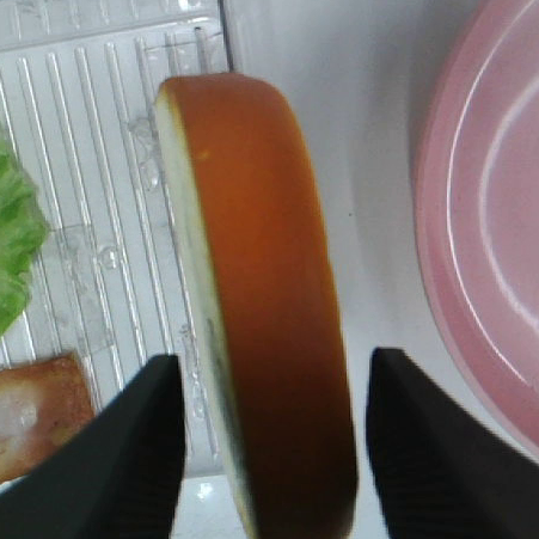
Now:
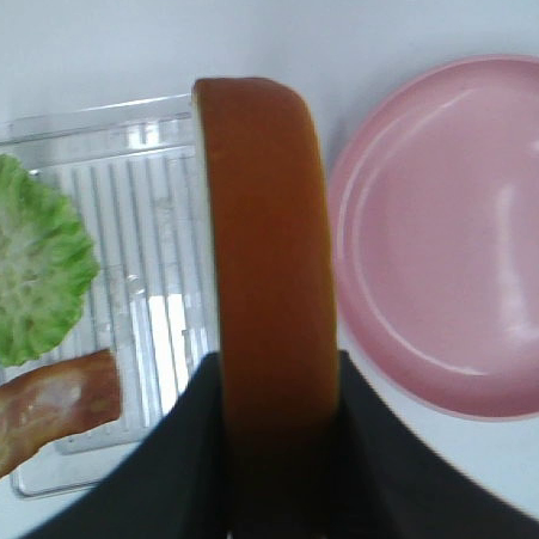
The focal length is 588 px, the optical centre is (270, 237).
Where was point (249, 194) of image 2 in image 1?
moved
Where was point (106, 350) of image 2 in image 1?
[71, 355]
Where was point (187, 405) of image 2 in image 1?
on the gripper
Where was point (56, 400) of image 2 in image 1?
[0, 427]
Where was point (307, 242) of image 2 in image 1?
moved
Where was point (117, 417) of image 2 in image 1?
hidden
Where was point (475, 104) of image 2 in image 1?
out of view
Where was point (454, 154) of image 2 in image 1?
out of view
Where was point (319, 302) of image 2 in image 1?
moved
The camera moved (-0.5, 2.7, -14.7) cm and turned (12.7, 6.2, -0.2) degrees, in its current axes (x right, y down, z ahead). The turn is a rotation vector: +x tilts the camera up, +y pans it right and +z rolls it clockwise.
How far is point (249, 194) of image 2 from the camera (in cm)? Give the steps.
In image 1: it moved, so can't triangulate
Depth by eye ~ 8.5 cm
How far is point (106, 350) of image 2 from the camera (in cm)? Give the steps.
In image 1: (71, 355)
Lens distortion: small
With the camera's turn undone = (71, 355) rotated by (-12.7, -6.2, 0.2) degrees = (-22, 508)
Shift in y = 508 - 350 = 158 px
Pixels from centre = 508 - 237 = 271 px
Depth = (focal length * move down - pixels from centre * move ahead) / shift = (588 * 2.7 - 271 * (-14.7)) / 158 = (1587.6 - (-3983.7)) / 158 = 5571.3 / 158 = 35.3 cm
